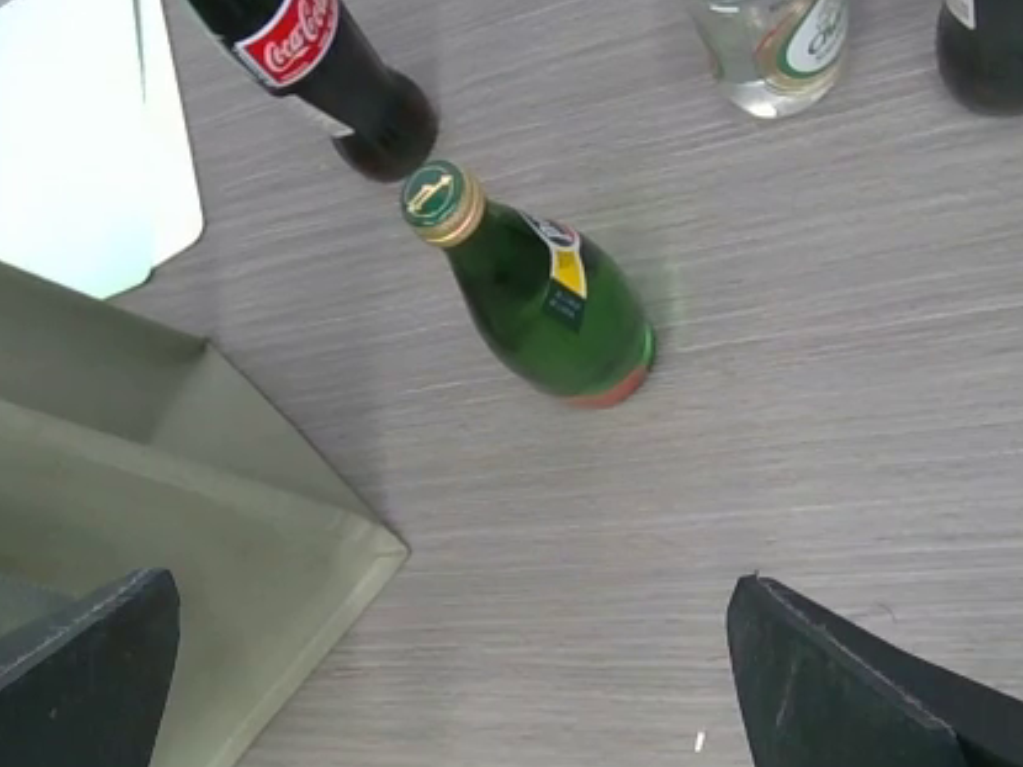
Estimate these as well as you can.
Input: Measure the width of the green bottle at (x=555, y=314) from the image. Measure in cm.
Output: approximately 5.5 centimeters
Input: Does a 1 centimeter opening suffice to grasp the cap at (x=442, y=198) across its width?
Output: nope
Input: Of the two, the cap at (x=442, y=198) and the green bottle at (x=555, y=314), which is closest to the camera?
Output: the cap
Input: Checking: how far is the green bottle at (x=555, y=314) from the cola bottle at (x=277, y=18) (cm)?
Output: approximately 19.8 centimeters
